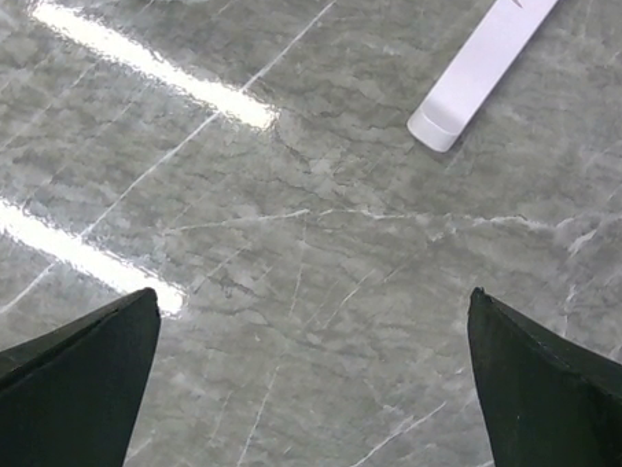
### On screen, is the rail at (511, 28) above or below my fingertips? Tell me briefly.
The rail at (511, 28) appears above the fingertips in the 2D image.

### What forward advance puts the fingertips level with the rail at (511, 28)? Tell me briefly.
Looking down the gripper's axis, the fingertips are behind the rail at (511, 28) by 216 mm.

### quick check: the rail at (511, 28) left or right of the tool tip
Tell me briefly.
To center on the rail at (511, 28), the arm must translate right.

